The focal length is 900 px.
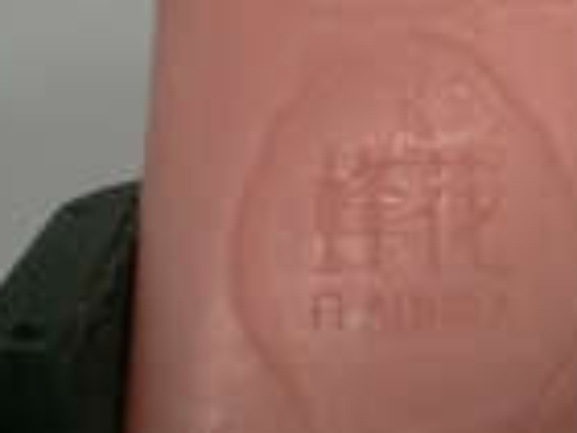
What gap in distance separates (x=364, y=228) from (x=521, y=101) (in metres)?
0.020

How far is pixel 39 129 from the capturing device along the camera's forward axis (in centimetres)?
17.8

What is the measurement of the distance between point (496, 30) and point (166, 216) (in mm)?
36

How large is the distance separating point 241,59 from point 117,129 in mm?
98

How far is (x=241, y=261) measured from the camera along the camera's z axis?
0.080 meters

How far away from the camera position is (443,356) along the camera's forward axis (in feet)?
0.254

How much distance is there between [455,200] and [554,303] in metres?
0.013

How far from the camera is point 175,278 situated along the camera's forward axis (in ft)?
0.266

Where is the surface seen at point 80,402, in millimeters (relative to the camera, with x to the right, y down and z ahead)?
(-17, 15, 73)

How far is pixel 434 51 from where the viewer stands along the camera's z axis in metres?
0.085

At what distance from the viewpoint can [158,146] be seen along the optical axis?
0.086 metres

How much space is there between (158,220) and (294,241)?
0.013 metres

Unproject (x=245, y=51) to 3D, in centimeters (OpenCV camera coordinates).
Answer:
(-0.4, -1.6, 8.6)

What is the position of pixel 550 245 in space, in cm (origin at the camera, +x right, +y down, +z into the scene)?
(2.3, 0.3, 8.0)

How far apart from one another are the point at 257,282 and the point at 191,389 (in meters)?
0.011

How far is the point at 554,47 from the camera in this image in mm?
86

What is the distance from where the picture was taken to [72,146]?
0.580ft

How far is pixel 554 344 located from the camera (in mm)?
78
